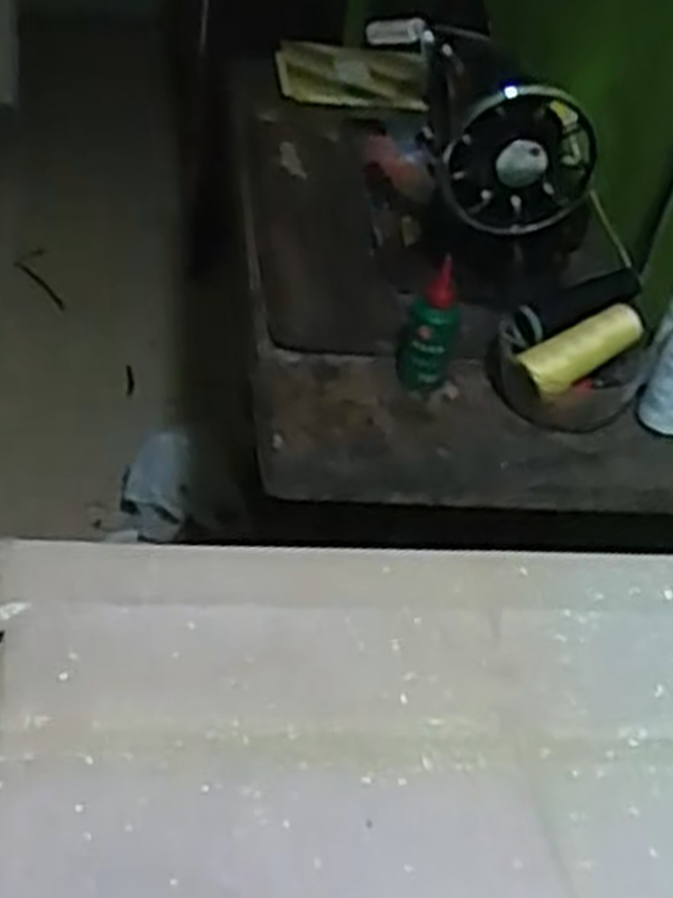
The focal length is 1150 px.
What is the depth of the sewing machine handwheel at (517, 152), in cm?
97.7
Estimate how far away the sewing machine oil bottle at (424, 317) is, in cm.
95.7
